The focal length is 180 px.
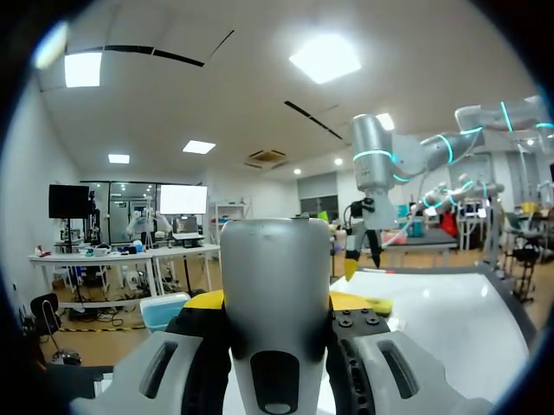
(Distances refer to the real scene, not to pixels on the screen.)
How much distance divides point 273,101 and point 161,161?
11.028ft

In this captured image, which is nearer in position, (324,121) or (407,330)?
(407,330)

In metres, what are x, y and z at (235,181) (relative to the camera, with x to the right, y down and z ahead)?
(-1.333, -0.939, 5.211)

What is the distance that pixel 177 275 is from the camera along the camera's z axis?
320.3cm

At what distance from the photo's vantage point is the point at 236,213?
5.245 meters

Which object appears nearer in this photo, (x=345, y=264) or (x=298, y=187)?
(x=345, y=264)

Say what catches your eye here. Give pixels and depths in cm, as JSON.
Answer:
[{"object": "inspection probe", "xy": [274, 259], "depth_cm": 7.2}]

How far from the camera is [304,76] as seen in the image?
171.4cm

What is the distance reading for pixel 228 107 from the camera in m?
2.266

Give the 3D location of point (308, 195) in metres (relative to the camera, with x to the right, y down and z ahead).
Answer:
(0.912, -0.609, 6.090)

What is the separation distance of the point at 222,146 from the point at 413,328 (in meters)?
4.034

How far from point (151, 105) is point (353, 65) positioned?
103.73 inches

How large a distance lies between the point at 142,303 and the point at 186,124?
2.689 metres

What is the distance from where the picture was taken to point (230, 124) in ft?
9.068

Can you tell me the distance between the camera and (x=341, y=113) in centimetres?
252.0

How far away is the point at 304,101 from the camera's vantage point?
88.32 inches

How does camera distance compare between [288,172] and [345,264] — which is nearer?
[345,264]

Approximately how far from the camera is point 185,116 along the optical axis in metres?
2.260
